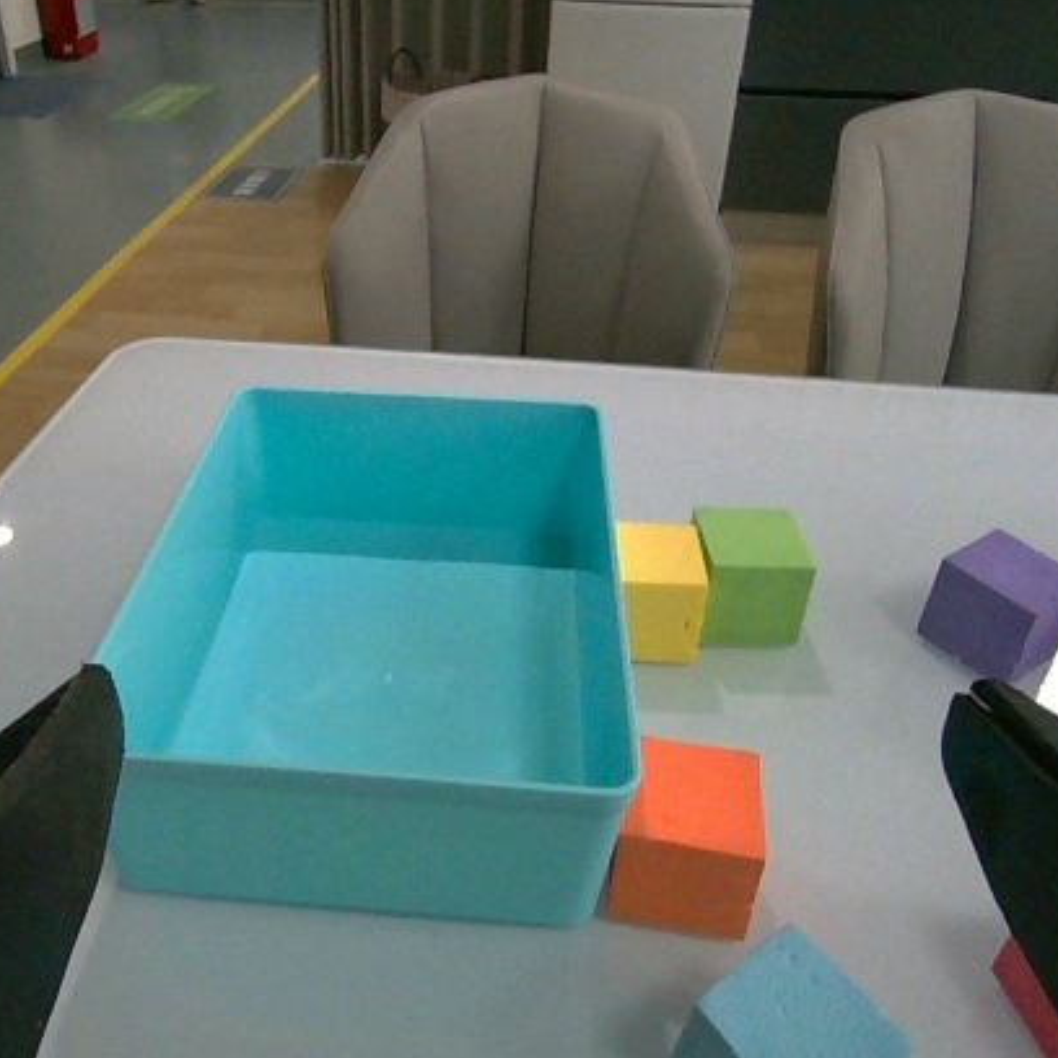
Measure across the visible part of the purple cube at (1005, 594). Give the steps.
Actual size: about 8.1 cm
Edge pixels: (964, 665), (1032, 548)
Apparent size = sqrt((1032 - 964)^2 + (665 - 548)^2) = 135 px
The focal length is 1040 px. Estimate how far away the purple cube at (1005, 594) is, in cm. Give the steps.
Depth = focal length * actual size / apparent size = 1040 * 8.1 / 135 = 62.4 cm
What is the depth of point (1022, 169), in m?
1.00
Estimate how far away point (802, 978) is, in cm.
37.6
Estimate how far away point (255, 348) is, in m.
1.01
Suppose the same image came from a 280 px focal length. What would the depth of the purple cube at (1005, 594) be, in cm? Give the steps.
Depth = focal length * actual size / apparent size = 280 * 8.1 / 135 = 16.8 cm
